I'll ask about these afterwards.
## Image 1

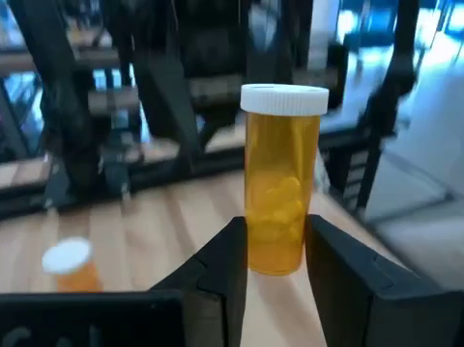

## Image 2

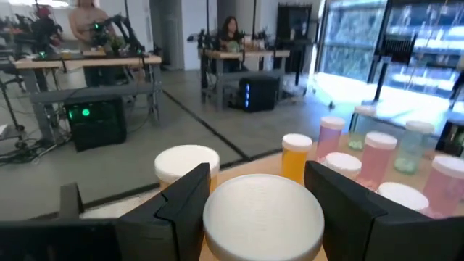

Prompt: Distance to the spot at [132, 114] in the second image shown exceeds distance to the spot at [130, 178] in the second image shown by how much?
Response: Estimated 129.5 cm.

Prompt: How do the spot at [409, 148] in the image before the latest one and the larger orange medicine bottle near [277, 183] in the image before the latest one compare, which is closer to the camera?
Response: The larger orange medicine bottle near [277, 183] in the image before the latest one is in front.

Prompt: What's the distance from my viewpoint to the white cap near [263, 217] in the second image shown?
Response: Maybe 8.7 cm.

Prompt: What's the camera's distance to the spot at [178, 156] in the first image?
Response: 58.6 cm, roughly.

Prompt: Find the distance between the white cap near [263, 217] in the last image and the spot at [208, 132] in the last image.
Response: Roughly 259.6 cm.

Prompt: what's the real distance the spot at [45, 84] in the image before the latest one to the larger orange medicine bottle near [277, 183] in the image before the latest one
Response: The distance is about 44.3 cm.

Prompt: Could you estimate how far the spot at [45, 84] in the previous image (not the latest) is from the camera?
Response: Approximately 43.0 cm.

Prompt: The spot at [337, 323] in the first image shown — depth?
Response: Somewhere near 7.4 cm.

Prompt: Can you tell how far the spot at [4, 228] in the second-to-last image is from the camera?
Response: Depth: 46.3 cm.

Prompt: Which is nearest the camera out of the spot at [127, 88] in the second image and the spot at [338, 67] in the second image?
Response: That would be the spot at [127, 88] in the second image.

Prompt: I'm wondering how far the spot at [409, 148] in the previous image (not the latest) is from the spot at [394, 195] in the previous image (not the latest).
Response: approx 73.5 cm

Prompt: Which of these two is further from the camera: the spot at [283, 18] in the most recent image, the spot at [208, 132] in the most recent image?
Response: The spot at [283, 18] in the most recent image is more distant.

